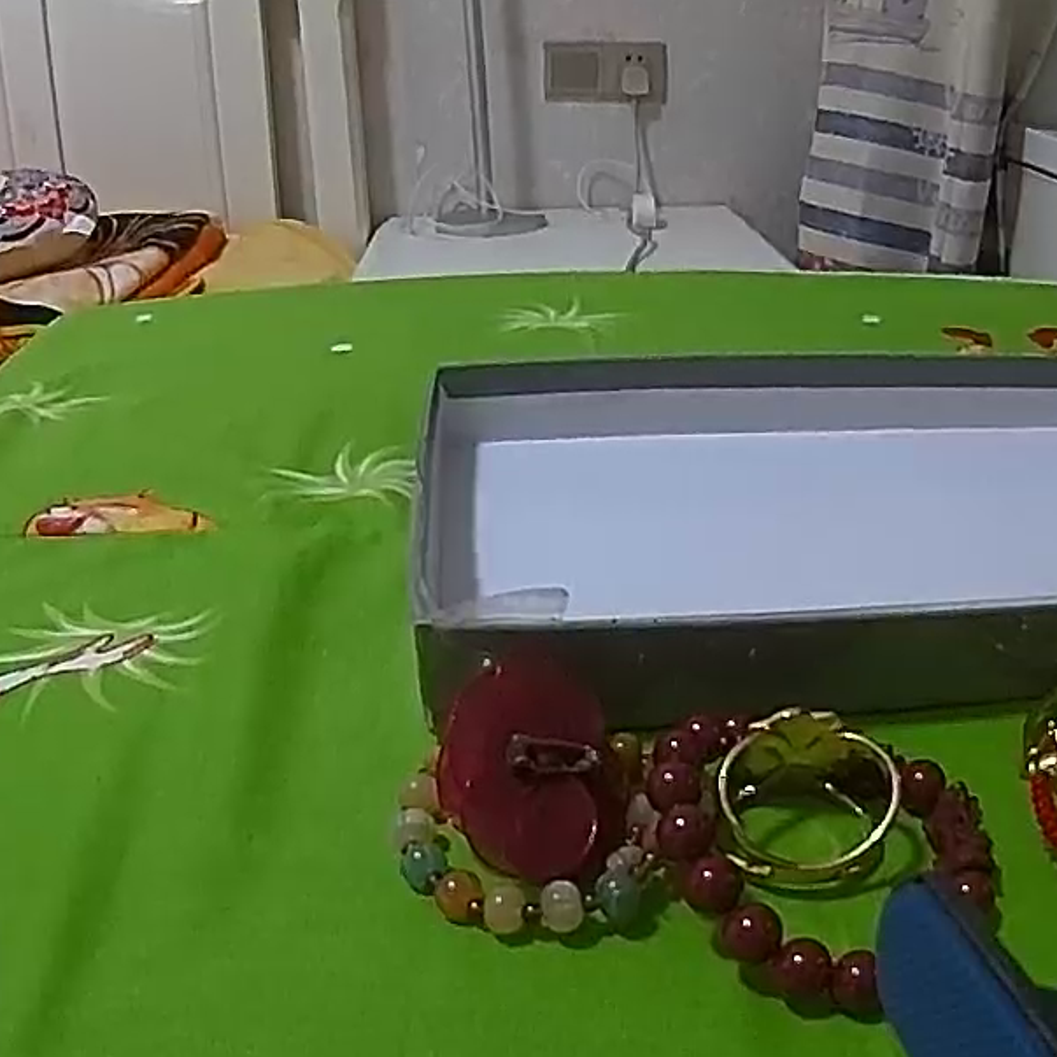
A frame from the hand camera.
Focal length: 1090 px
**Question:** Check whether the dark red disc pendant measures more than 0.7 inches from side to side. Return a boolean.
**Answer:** True

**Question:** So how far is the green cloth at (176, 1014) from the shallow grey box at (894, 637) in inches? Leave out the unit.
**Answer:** 7.2

